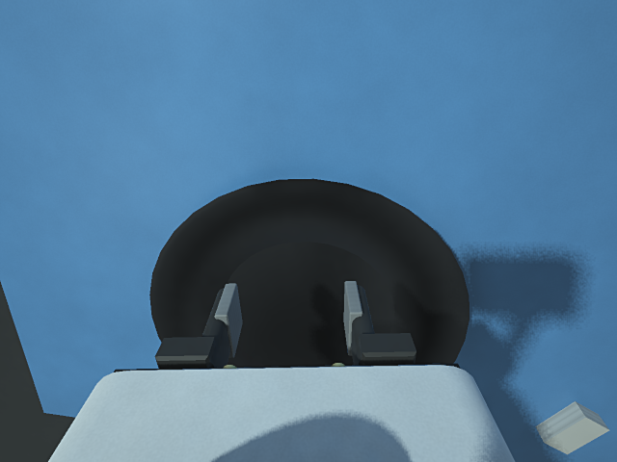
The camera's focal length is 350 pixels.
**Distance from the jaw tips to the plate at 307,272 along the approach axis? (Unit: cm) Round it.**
About 7 cm, forward only.

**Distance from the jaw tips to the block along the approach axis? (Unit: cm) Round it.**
About 4 cm, forward only.

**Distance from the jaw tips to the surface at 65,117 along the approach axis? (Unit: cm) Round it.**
About 8 cm, forward only.

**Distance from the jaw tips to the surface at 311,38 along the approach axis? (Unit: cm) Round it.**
About 7 cm, forward only.

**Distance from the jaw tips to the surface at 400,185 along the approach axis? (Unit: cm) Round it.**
About 7 cm, forward only.

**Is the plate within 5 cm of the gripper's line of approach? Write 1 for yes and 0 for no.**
1

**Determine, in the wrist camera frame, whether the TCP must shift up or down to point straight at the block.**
Go down.

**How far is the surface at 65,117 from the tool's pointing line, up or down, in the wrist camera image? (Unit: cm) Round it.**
It's 7 cm up.

